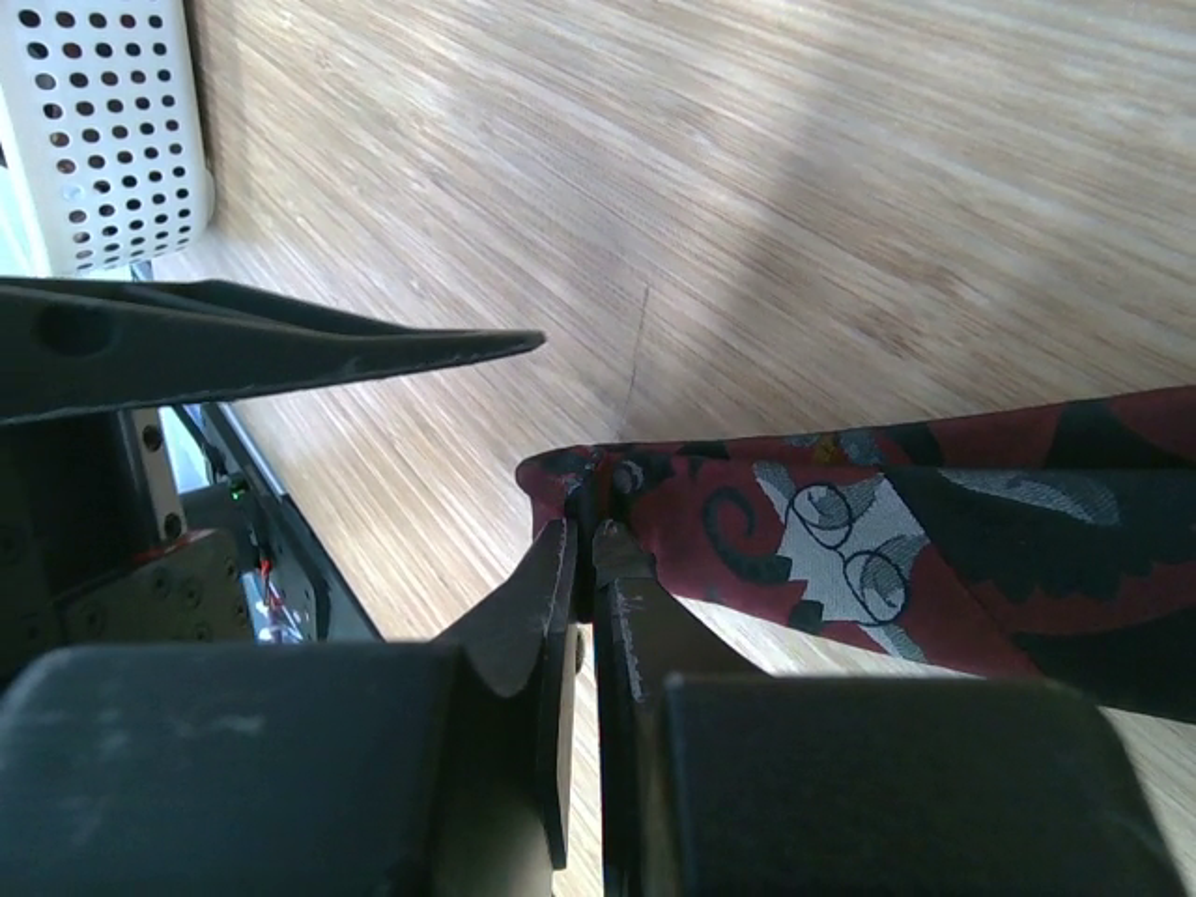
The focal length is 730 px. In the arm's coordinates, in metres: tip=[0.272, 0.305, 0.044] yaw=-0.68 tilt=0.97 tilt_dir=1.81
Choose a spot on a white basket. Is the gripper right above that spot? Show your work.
White basket: at (101, 139)
Spot straight below the gripper: (638, 516)
Gap right in the image ~ -0.315 m
Gap up in the image ~ 0.085 m
Image right, in the arm's axes = (cos(yaw), sin(yaw)) = (cos(-0.68), sin(-0.68)) = (0.778, -0.629)
Image up, in the arm's axes = (-sin(yaw), cos(yaw)) = (0.629, 0.778)
Move = gap right * image right + gap up * image up = -0.315 * (0.778, -0.629) + 0.085 * (0.629, 0.778) = (-0.192, 0.264) m
Target = tip + move = (0.272, 0.305) + (-0.192, 0.264) = (0.080, 0.569) m
Length of the move = sqrt((-0.192)**2 + 0.264**2) = 0.326 m
Lined up (within 0.02 m)? 0.326 >= 0.02, so no
